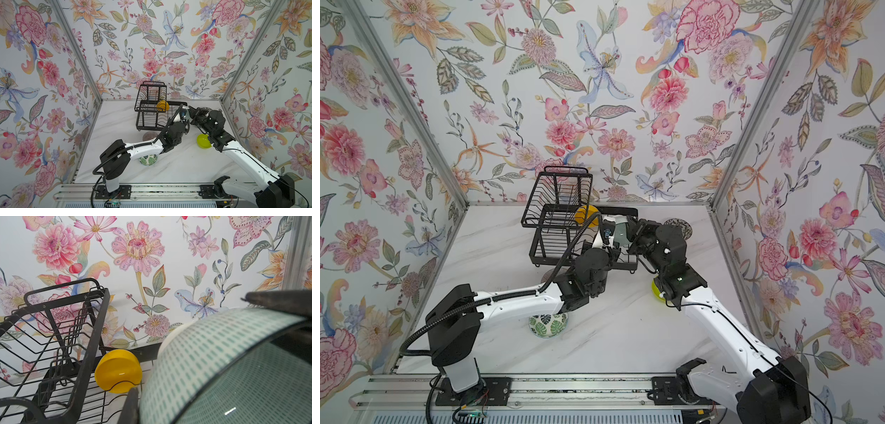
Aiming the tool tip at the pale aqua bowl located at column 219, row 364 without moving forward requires one inch to the right and two inches up.
